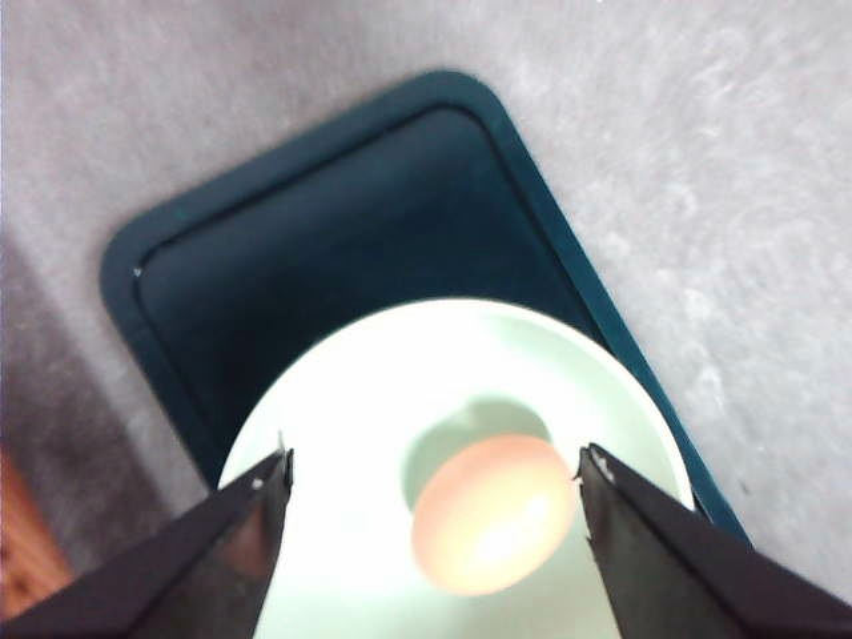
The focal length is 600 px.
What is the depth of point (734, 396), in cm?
24.0
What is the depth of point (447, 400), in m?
0.21
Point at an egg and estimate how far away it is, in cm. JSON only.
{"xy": [495, 511], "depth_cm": 19.5}
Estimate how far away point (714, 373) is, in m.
0.24
